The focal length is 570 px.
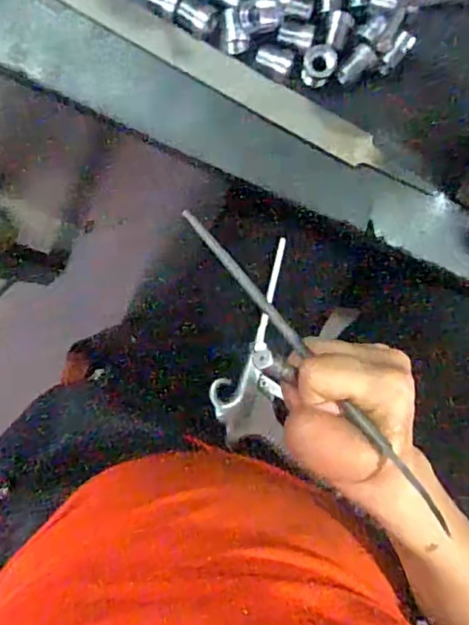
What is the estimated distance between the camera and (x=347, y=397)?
0.919 ft

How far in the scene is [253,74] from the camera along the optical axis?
0.383 meters

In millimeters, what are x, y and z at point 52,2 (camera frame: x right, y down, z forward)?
(-124, -212, 382)

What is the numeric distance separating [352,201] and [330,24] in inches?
4.51

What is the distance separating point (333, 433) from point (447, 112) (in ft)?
0.771

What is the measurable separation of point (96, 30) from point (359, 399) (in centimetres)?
30.2

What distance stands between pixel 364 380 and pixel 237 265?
10.6cm

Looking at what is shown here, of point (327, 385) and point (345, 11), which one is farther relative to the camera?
point (345, 11)

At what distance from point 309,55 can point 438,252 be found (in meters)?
0.159

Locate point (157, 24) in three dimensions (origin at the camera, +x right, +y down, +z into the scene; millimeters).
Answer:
(-52, -196, 384)

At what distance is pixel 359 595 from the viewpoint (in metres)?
0.330

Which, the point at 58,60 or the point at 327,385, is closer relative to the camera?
the point at 327,385

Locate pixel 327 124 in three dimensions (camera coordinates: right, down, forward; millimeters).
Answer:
(62, -126, 384)

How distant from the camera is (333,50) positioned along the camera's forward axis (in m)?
0.370

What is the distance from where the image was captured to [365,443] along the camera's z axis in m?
0.278

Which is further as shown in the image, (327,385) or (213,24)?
(213,24)

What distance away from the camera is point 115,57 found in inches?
15.29

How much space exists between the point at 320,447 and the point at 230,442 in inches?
7.01

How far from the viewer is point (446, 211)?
15.59 inches

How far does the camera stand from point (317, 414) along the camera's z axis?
28.3 cm

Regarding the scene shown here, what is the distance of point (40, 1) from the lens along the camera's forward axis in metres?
0.382
